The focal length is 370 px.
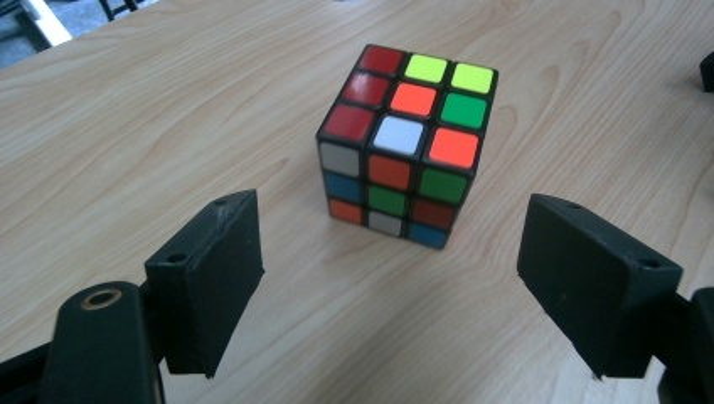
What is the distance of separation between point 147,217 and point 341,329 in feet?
0.356

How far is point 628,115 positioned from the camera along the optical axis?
0.205 metres

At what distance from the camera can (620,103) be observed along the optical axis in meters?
0.211

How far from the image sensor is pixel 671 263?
65mm

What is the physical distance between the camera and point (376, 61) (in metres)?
0.147

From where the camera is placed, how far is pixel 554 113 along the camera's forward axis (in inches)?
8.14

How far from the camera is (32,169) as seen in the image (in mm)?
194

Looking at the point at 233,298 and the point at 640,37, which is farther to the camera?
the point at 640,37

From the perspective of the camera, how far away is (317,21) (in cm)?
25.8

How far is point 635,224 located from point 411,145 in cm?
12.4

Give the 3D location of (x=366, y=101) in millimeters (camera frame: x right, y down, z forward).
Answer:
(3, -37, 136)

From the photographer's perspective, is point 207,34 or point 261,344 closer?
point 261,344

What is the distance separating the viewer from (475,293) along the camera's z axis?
0.154m

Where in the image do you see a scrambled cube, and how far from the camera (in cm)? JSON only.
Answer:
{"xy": [403, 143], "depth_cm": 12.5}

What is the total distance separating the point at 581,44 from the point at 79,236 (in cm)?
31.1

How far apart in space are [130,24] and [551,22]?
0.298 m

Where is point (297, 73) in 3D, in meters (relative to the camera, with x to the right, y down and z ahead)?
(-0.038, -0.081, 0.229)
